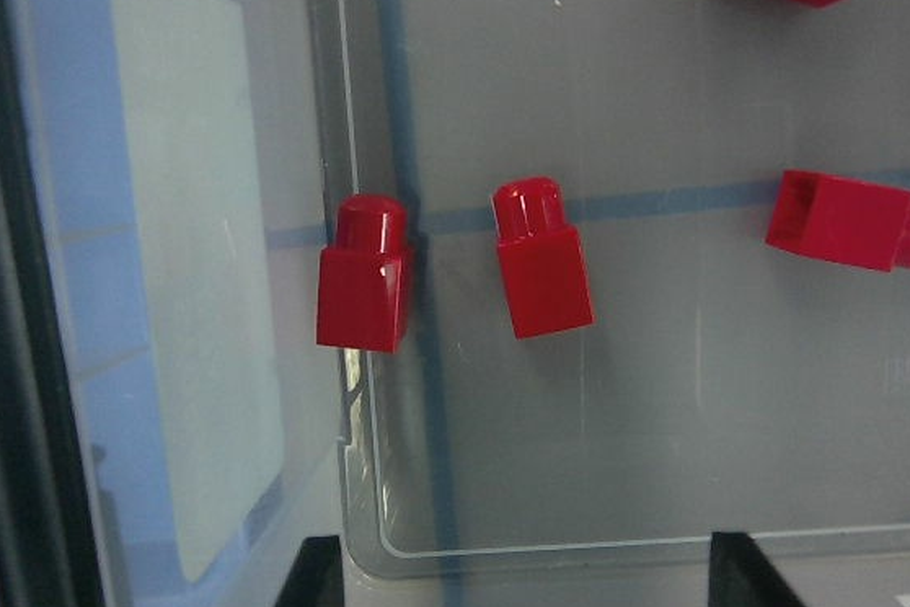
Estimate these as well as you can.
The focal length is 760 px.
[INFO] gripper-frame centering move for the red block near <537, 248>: right by 1.3 centimetres / up by 6.0 centimetres
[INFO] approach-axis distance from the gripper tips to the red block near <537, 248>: 12.4 centimetres
